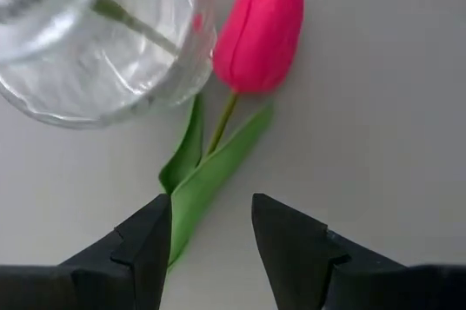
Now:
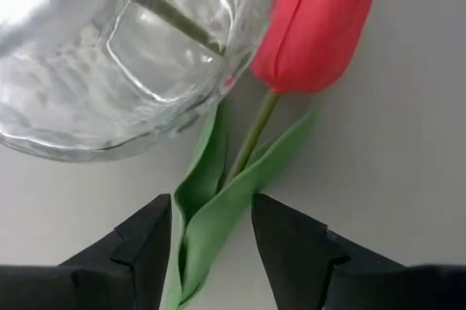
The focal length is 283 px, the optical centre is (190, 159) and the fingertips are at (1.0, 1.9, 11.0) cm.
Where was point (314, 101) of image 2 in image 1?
[267, 100]
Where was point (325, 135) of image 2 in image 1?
[280, 128]
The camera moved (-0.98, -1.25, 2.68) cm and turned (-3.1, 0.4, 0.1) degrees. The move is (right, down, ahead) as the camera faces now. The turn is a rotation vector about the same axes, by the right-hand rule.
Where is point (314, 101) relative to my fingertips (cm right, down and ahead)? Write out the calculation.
Same point in image 1: (267, 100)
Lens distortion: small
Corrected for the turn = (267, 100) rotated by (3.1, -0.4, -0.1) degrees = (266, 84)
Disparity in x = 266 - 314 = -48 px
Pixels from centre = 266 - 190 = 76 px
Depth = (focal length · move right - pixels from centre · move ahead) / disparity = (283 · (-0.98) - 76 · 2.68) / (-48) = (-277.34 - 203.68) / (-48) = -481.02 / (-48) = 10.0 cm
Right of the camera = (x - centre x) · depth / focal length = (314 - 190) · 10.0 / 283 = 4.4 cm
Down from the camera = (y - centre y) · depth / focal length = (101 - 159) · 10.0 / 283 = -2.0 cm
From the fingertips = (right, down, depth) - fingertips = (4.4, -2.0, 10.0) - (1.0, 1.9, 11.0) = (3.4, -3.9, -1.0) cm
Would closing now pinch that exact spot? no
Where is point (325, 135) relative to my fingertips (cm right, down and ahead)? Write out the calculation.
Same point in image 1: (280, 128)
Lens distortion: small
Corrected for the turn = (280, 128) rotated by (3.1, -0.4, -0.1) degrees = (278, 112)
Disparity in x = 278 - 325 = -47 px
Pixels from centre = 278 - 190 = 88 px
Depth = (focal length · move right - pixels from centre · move ahead) / disparity = (283 · (-0.98) - 88 · 2.68) / (-47) = (-277.34 - 235.84) / (-47) = -513.18 / (-47) = 10.9 cm
Right of the camera = (x - centre x) · depth / focal length = (325 - 190) · 10.9 / 283 = 5.2 cm
Down from the camera = (y - centre y) · depth / focal length = (135 - 159) · 10.9 / 283 = -0.9 cm
From the fingertips = (right, down, depth) - fingertips = (5.2, -0.9, 10.9) - (1.0, 1.9, 11.0) = (4.2, -2.8, -0.1) cm
Would closing now pinch that exact spot? no
